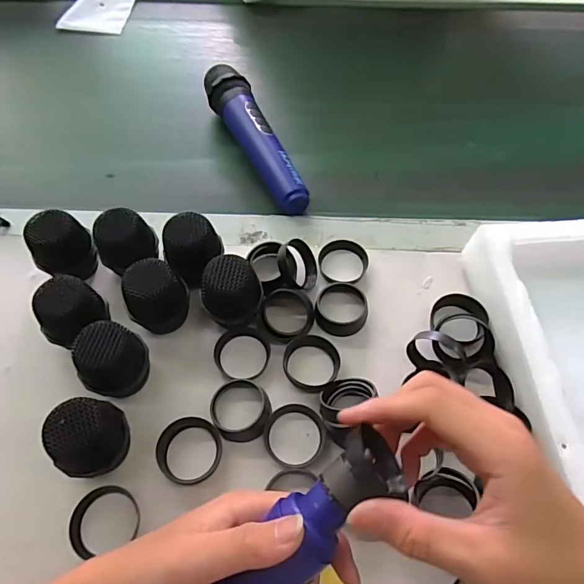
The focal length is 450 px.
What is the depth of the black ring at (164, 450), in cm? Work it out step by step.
Edges: (189, 416), (188, 485)
Actual span: about 4.8 cm
Apparent span = sqrt((189 - 188)^2 + (485 - 416)^2) = 69 px
Distance = focal length * actual span / apparent span = 450 * 4.8 / 69 = 31.3 cm
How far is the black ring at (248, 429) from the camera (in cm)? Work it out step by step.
Edges: (240, 379), (240, 442)
Actual span: about 4.7 cm
Apparent span = 442 - 379 = 63 px
Distance = focal length * actual span / apparent span = 450 * 4.7 / 63 = 33.6 cm
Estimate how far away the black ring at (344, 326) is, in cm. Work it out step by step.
Edges: (340, 282), (340, 337)
Actual span: about 4.5 cm
Apparent span = 337 - 282 = 55 px
Distance = focal length * actual span / apparent span = 450 * 4.5 / 55 = 36.8 cm
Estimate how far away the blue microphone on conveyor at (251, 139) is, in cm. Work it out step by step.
Edges: (211, 67), (306, 210)
Actual span: about 17.8 cm
Apparent span = sqrt((306 - 211)^2 + (210 - 67)^2) = 172 px
Distance = focal length * actual span / apparent span = 450 * 17.8 / 172 = 46.6 cm
